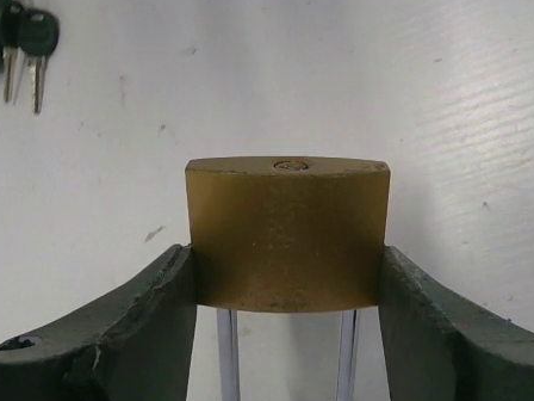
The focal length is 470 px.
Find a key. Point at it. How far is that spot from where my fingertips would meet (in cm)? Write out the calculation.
Where the fingertips would meet: at (290, 257), depth ≈ 14.9 cm
Key: at (39, 25), depth ≈ 28.5 cm
Forward = object depth - fingertip depth = 28.5 - 14.9 = 13.6 cm
Right of the fingertips ≈ -15.4 cm
Down from the fingertips ≈ -12.6 cm
Distance = √(forward² + right² + down²) = √(13.6² + (-15.4)² + (-12.6)²) = 24.1 cm
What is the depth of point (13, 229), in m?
0.303
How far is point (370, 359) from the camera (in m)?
0.197
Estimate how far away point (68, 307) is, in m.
0.278
